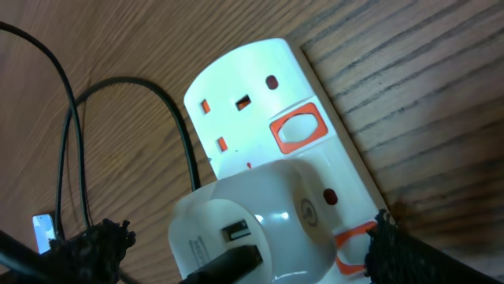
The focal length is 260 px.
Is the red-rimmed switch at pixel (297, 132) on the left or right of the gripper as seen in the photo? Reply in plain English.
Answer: The red-rimmed switch at pixel (297, 132) lies to the gripper's right.
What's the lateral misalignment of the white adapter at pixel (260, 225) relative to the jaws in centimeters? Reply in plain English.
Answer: Laterally, the white adapter at pixel (260, 225) lies away from the gripper tips by 0.4 cm to the right.
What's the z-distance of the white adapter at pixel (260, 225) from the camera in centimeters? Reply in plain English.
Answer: Along the camera's viewing axis, the white adapter at pixel (260, 225) is 8.3 cm out.
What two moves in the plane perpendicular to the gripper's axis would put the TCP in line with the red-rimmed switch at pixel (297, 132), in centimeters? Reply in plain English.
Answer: To center the red-rimmed switch at pixel (297, 132) on the tool axis, the gripper moves 2.1 cm to the right and 2.8 cm up.
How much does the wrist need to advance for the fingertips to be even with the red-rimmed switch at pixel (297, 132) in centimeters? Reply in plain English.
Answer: For the fingertips to be even with the red-rimmed switch at pixel (297, 132), the arm must advance 3.2 cm.
